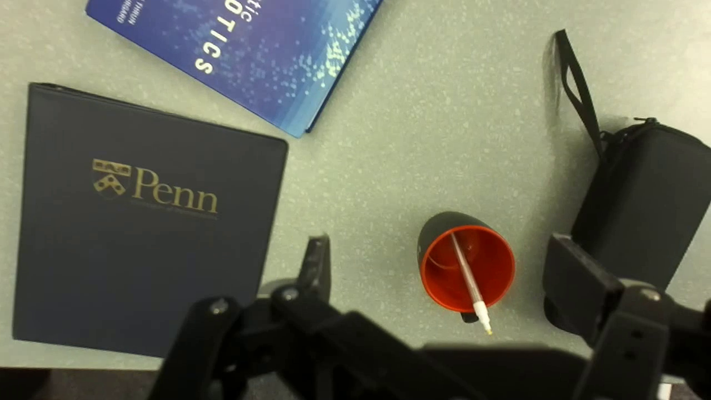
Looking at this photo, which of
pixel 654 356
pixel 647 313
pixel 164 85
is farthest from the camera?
pixel 164 85

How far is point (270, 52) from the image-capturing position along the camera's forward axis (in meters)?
0.394

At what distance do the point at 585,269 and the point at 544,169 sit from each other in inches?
13.83

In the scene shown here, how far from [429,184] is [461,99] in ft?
0.320

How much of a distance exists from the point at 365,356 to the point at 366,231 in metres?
0.388

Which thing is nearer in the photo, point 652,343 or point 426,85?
point 652,343

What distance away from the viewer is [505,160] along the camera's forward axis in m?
0.451

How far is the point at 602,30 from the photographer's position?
0.416 m

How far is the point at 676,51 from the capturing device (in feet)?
1.378

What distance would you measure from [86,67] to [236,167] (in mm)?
188

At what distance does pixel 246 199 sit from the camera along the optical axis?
456 mm

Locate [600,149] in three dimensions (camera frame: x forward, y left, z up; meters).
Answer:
(0.416, -0.248, 0.053)

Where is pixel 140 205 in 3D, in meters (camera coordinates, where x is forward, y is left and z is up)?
(0.444, 0.236, -0.004)

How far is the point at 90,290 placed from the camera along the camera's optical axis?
1.519 ft

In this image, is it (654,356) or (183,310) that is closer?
(654,356)

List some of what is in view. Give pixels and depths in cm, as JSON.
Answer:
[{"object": "case", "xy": [650, 205], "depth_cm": 40.6}, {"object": "pen", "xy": [470, 275], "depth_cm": 40.9}, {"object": "binder", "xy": [150, 260], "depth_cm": 46.1}]

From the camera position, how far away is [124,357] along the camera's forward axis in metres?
0.500

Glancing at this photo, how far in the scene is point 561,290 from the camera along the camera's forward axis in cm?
14.7
